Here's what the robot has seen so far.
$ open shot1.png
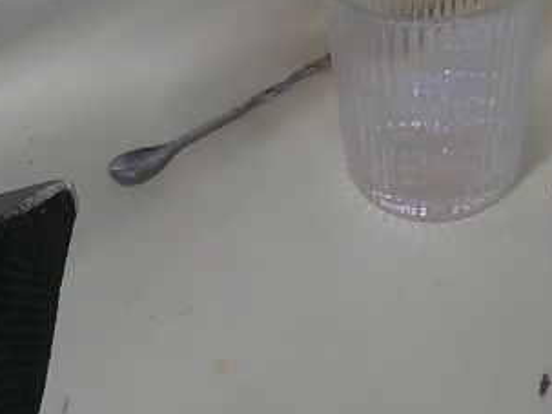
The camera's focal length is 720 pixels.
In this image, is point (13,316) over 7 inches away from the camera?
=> no
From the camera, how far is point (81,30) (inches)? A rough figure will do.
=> approximately 14 inches
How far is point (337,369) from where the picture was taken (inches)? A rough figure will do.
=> approximately 9 inches
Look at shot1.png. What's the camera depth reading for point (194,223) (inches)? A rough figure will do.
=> approximately 11 inches
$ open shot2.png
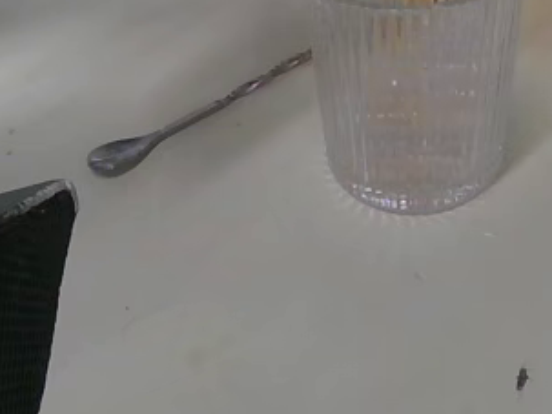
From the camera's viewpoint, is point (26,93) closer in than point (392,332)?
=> no
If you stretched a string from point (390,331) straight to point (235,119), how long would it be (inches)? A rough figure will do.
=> approximately 5 inches
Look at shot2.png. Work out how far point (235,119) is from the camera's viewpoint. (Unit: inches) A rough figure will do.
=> approximately 12 inches
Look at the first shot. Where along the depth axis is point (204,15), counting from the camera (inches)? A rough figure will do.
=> approximately 14 inches
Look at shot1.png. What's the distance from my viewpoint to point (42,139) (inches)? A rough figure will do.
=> approximately 13 inches
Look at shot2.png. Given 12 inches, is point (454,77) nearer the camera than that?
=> yes
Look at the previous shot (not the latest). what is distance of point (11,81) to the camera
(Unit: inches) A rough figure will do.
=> approximately 14 inches
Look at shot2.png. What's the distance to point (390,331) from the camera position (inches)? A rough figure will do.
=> approximately 9 inches
